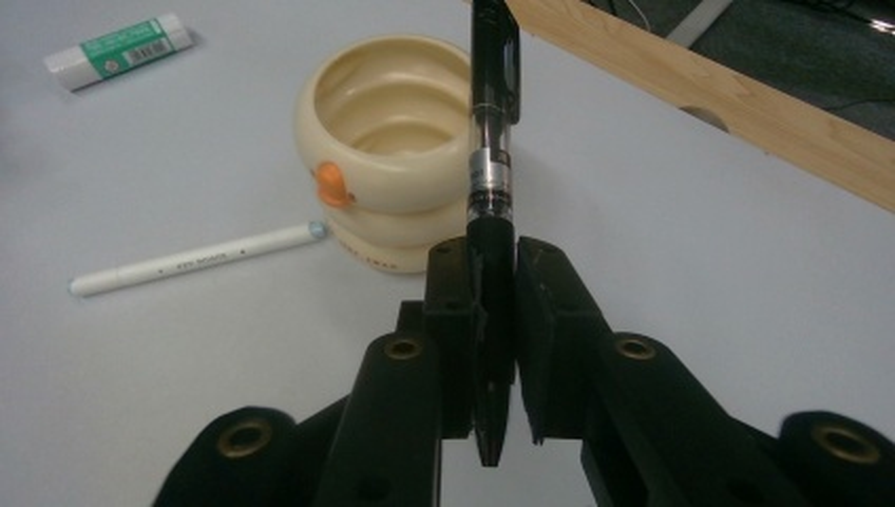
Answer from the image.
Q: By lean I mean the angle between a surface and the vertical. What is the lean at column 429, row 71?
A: about 1 degree
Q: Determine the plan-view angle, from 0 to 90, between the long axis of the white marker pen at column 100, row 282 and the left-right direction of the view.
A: about 17 degrees
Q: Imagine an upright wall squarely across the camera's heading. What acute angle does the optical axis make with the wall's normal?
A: about 62 degrees
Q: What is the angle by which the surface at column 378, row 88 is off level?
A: about 88 degrees
